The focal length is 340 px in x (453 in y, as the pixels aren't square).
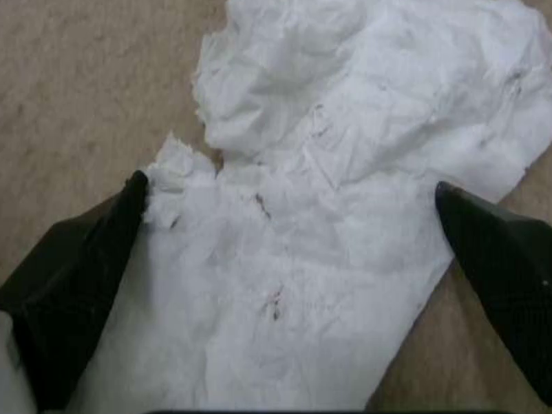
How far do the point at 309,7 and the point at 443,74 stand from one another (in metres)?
0.051

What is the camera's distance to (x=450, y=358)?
0.397 ft

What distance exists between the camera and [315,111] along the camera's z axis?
0.125 m

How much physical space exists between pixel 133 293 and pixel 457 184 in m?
0.114

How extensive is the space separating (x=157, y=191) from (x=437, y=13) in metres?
0.117

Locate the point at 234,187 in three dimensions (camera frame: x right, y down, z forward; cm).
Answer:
(-1.5, -0.5, 12.0)

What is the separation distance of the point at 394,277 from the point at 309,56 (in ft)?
0.216

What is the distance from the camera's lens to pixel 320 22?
12.2 cm

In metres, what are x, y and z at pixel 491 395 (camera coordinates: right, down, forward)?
(0.075, 0.049, 0.120)

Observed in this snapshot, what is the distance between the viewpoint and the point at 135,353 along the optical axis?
0.102 metres

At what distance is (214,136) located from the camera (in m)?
0.119

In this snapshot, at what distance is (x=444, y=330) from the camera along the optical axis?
0.401ft

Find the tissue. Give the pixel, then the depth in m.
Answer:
[365,107], 0.120 m

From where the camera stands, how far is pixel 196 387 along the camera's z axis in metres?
0.099

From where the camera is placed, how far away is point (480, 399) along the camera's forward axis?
0.119m
